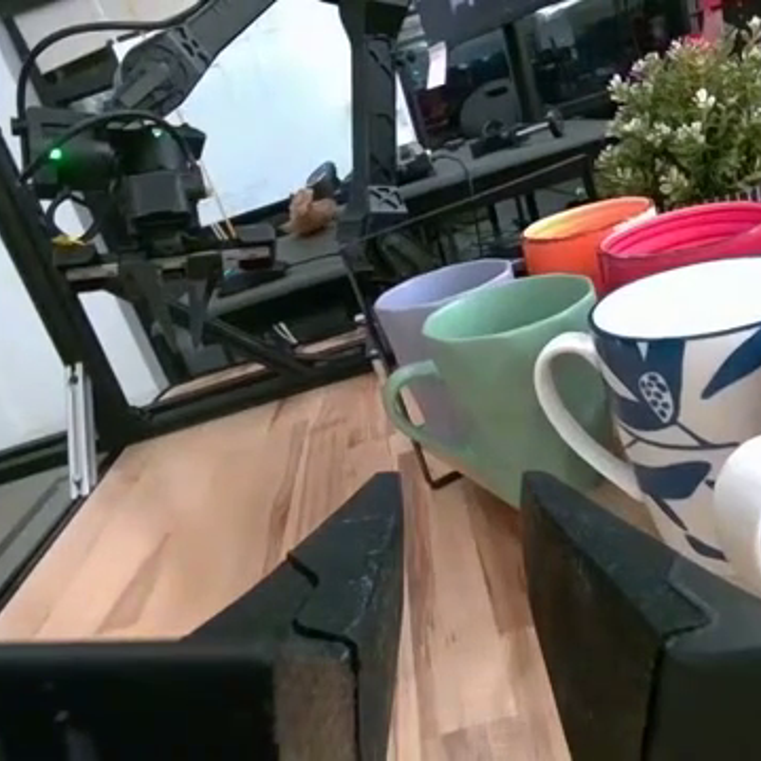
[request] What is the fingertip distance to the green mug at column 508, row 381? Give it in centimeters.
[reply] 21.3 cm
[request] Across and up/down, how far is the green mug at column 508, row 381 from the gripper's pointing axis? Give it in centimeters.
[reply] right 3.8 cm, then down 5.5 cm
